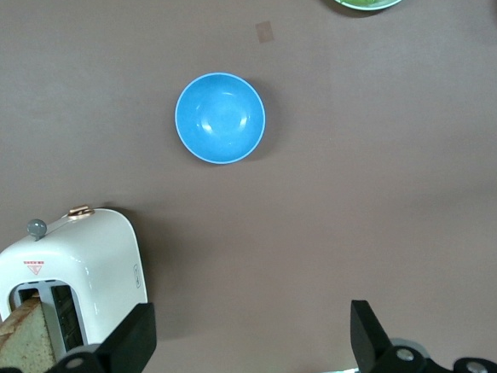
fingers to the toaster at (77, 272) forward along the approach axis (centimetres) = 25
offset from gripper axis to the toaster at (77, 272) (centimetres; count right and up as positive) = [-25, -8]
